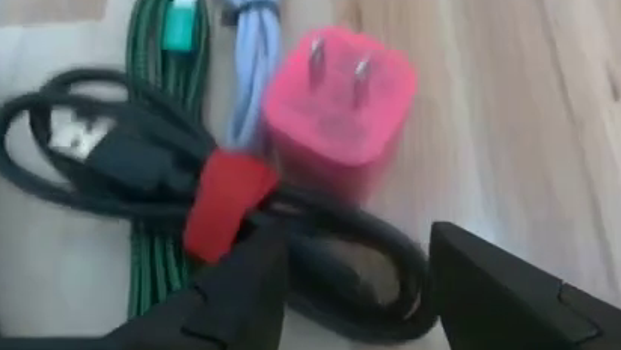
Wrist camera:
How much is the width of the pink plug in m? Digits only. 0.036
Estimate how far from the lens the red strap is. Answer in m. Digits only. 0.128
How far does the pink plug lie from the point of view of this shot in m? Digits only. 0.127
